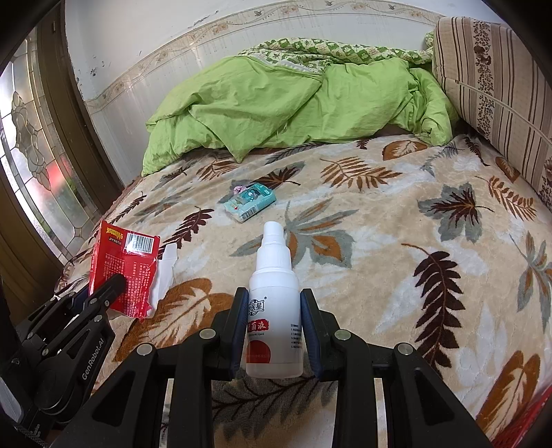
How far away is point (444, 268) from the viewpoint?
0.564 ft

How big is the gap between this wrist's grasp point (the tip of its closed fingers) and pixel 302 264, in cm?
11.8

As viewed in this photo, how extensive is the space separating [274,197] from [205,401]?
321 mm

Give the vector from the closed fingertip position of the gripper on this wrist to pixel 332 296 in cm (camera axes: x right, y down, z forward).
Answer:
(5.8, 2.2, 6.8)

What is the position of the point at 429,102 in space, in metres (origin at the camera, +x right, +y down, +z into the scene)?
(0.427, -0.369, 0.367)

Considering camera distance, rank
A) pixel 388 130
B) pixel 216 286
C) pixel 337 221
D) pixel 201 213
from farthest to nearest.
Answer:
pixel 388 130, pixel 201 213, pixel 337 221, pixel 216 286

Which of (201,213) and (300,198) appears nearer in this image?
(300,198)

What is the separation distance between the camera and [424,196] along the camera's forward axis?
0.264m

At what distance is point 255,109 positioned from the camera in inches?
18.77

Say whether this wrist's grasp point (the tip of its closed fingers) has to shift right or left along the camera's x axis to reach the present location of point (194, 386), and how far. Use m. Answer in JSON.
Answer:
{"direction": "left", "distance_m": 0.025}

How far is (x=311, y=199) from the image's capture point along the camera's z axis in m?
0.332

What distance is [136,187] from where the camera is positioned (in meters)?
0.643

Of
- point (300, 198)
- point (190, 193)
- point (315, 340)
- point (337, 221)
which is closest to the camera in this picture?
point (315, 340)

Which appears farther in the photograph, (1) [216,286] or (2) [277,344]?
(1) [216,286]

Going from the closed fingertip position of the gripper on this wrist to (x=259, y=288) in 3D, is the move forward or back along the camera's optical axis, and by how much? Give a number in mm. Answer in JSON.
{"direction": "back", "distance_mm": 20}

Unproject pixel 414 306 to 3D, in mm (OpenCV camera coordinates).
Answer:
(133, 65, 158)

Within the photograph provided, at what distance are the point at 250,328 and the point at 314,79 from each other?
24.57 inches

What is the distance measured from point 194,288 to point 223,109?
0.468 meters

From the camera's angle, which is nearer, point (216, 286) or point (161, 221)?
point (216, 286)

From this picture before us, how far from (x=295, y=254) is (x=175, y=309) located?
16.1cm

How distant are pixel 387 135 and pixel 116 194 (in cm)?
126.8

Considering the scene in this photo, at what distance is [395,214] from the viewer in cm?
25.7

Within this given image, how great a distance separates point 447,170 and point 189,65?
1001 mm

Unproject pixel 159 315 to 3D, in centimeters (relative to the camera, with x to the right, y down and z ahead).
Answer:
(-13.9, 9.6, 22.1)

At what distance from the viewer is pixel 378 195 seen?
0.297 metres

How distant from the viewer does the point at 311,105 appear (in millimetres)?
502

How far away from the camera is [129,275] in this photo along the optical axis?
0.536 feet
